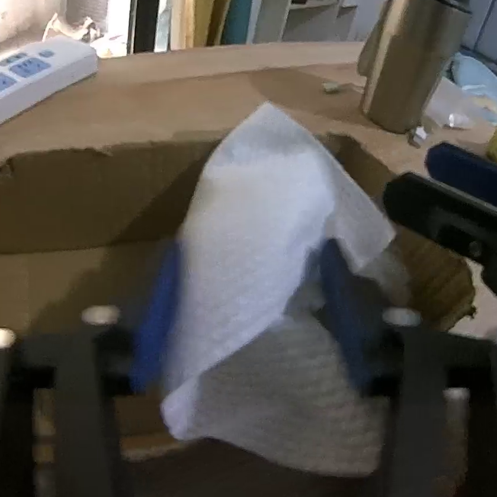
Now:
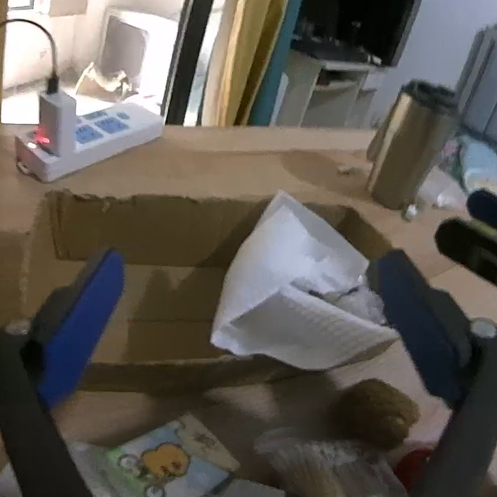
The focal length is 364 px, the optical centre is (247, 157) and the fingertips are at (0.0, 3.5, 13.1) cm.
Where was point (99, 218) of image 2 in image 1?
out of view
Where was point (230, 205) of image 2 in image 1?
[162, 152]
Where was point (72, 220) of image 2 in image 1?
out of view
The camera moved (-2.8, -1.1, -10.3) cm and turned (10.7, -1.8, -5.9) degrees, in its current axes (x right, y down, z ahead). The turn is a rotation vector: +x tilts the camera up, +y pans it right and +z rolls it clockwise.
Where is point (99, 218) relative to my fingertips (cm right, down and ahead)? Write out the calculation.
Match in image 1: out of view, so can't triangulate
Depth by eye ≈ 24.5 cm
Right of the camera ≈ -10.7 cm
Down from the camera ≈ 4.5 cm
From the fingertips = (right, down, depth) − fingertips = (-10.7, 4.5, 24.5) − (0.0, 3.5, 13.1) = (-10.7, 1.0, 11.4) cm
Would the fingertips close on that exact spot? no
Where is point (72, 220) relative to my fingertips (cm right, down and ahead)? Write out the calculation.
Match in image 1: out of view, so can't triangulate
Depth by eye ≈ 23.8 cm
Right of the camera ≈ -12.6 cm
Down from the camera ≈ 4.5 cm
From the fingertips = (right, down, depth) − fingertips = (-12.6, 4.5, 23.8) − (0.0, 3.5, 13.1) = (-12.6, 1.0, 10.7) cm
Would the fingertips close on that exact spot? no
